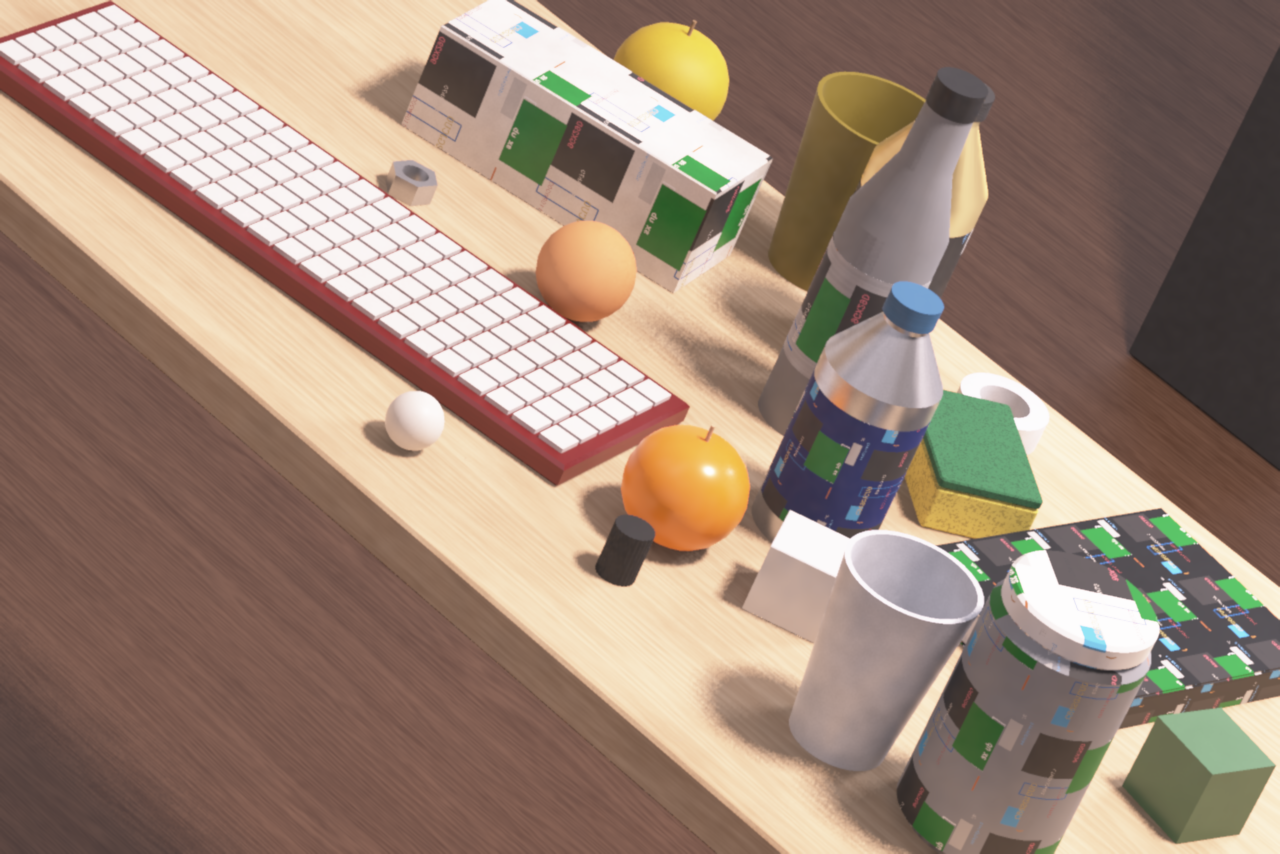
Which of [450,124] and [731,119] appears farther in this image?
[731,119]

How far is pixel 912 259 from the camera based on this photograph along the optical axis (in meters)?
3.044

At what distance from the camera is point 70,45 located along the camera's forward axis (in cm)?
314.8

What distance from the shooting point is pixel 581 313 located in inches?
122.28

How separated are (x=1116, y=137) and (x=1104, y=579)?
246.4 cm

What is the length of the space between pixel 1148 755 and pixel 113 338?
1545 millimetres

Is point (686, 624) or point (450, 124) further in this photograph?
point (450, 124)

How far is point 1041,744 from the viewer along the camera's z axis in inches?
108.96

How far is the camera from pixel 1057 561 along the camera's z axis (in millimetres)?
2794

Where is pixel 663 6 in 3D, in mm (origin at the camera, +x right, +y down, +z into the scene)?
(22, -387, 5105)

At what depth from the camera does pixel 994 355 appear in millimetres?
4783

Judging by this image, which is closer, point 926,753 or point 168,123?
point 926,753

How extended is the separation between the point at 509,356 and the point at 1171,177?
88.38 inches

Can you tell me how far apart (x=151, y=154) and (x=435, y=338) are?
0.196 meters

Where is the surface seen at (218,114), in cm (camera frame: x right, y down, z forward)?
(-23.9, -17.7, 313.9)

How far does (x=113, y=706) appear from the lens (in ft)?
12.751

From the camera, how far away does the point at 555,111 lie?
10.471 ft
